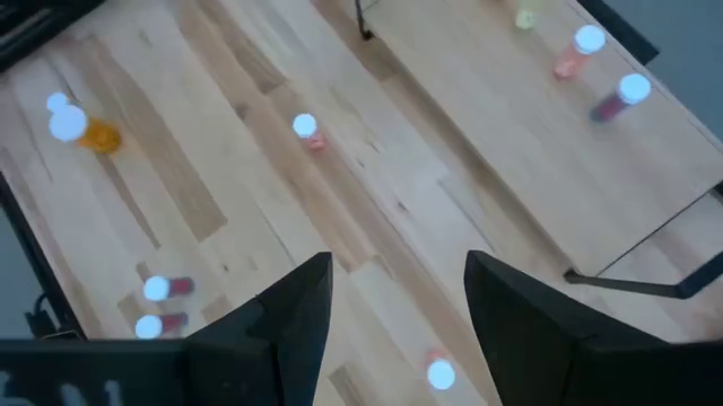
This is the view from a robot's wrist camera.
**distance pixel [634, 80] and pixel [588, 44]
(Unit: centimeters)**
They're about 5.5 cm apart.

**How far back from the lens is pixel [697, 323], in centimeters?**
That's 39.6 cm.

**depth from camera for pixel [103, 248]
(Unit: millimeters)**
481 mm, roughly.

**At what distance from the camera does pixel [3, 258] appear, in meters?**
0.485 m or so.

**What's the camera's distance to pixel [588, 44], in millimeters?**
354 mm from the camera.

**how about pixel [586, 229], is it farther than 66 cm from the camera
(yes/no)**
No

